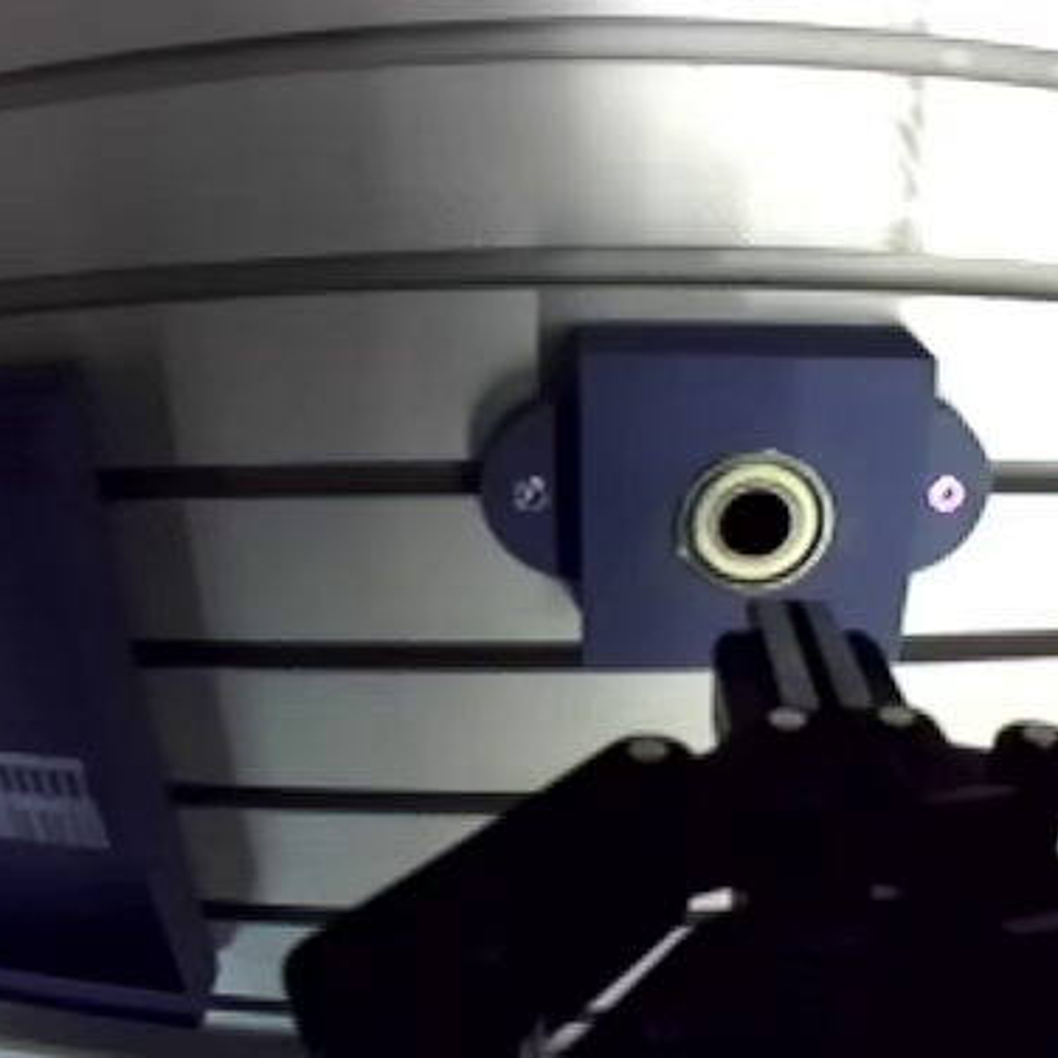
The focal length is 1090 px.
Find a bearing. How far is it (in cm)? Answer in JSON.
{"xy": [704, 527], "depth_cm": 22.9}
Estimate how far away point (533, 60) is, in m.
0.209
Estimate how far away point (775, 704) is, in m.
0.145
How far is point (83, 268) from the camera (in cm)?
22.4
